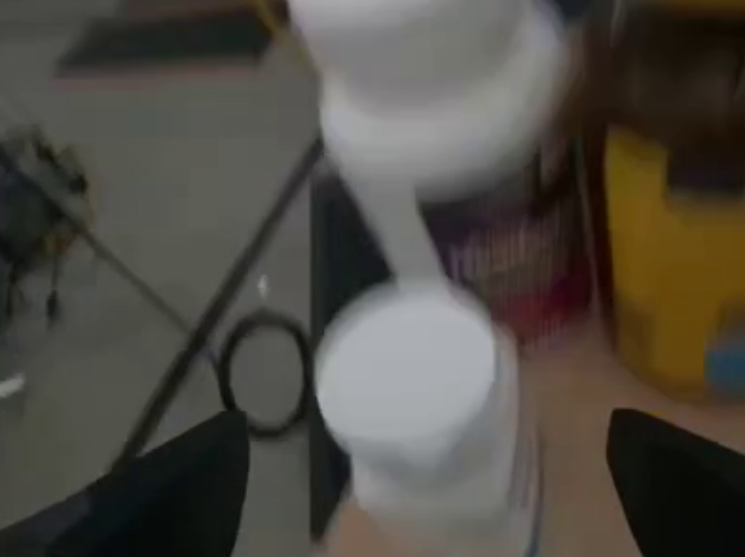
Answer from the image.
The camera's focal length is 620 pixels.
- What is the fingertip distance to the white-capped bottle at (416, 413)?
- About 0.8 cm.
